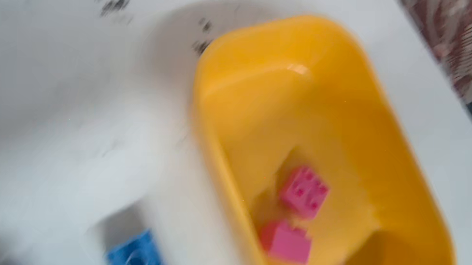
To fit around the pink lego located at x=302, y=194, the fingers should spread 1.4 in.
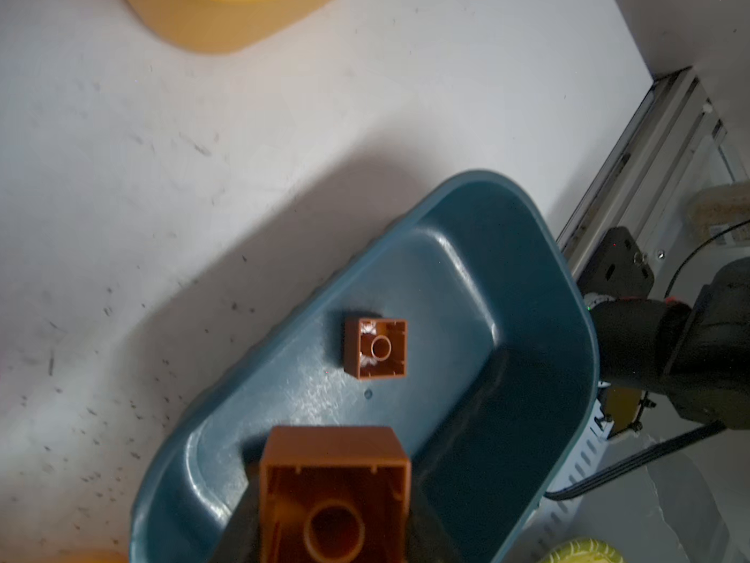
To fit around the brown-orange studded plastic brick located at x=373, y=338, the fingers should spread 1.4 in.
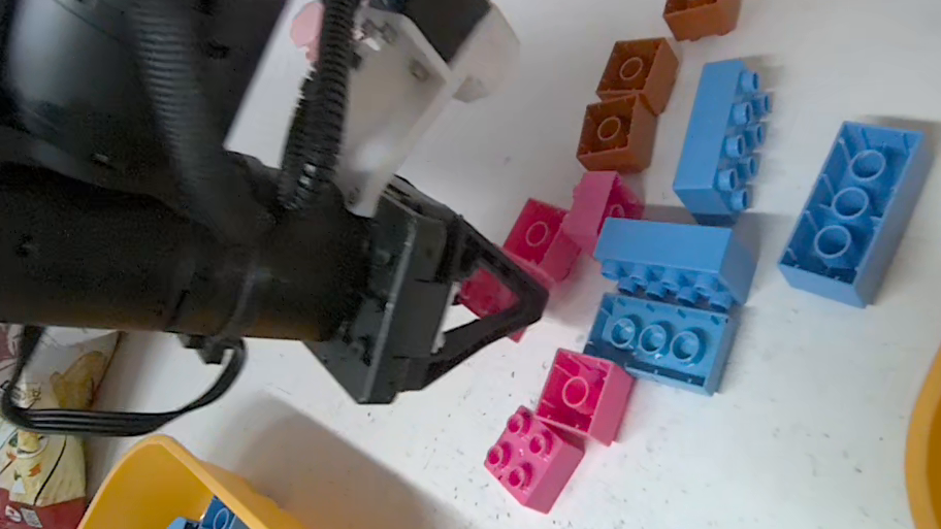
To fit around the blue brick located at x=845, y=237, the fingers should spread 1.5 in.
